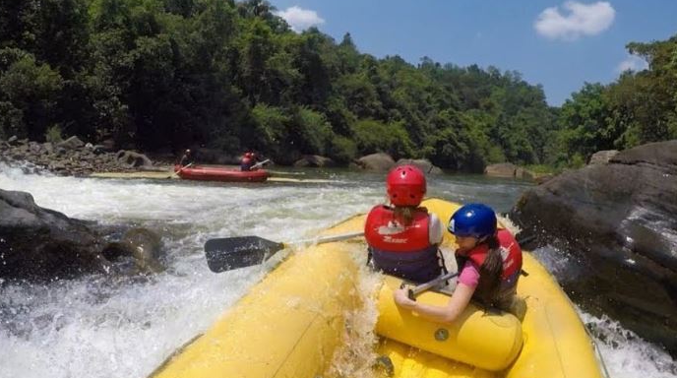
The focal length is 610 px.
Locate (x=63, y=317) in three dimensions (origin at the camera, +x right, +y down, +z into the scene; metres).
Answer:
(-2.04, 0.95, 4.64)

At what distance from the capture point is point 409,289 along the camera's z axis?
3312 millimetres

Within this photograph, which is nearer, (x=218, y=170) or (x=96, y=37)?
(x=218, y=170)

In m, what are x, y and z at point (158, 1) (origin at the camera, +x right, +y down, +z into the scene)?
(-8.54, -8.94, 29.54)

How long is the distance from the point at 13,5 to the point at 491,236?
23.0 meters

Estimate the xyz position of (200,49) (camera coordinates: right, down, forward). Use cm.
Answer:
(-614, -620, 2749)

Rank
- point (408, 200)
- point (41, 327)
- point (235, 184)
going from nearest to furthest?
point (408, 200) < point (41, 327) < point (235, 184)

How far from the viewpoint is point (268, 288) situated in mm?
3304

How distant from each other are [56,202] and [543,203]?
742 centimetres

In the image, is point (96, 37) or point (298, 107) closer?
point (96, 37)

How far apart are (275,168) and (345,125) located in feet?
53.1

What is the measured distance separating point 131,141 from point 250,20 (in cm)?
1765

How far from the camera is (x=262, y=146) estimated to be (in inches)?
1226

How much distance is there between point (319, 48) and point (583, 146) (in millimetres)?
20612

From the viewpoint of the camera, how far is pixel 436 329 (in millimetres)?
3200

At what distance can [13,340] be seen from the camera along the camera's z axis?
425 cm

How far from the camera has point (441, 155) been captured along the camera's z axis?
54.1 metres

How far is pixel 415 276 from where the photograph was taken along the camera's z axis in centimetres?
364

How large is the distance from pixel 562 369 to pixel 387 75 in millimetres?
58040

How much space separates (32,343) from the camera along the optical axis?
423cm

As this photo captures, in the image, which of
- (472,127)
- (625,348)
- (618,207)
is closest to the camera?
(625,348)

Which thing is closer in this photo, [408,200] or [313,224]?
[408,200]

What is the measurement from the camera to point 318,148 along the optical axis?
35538mm
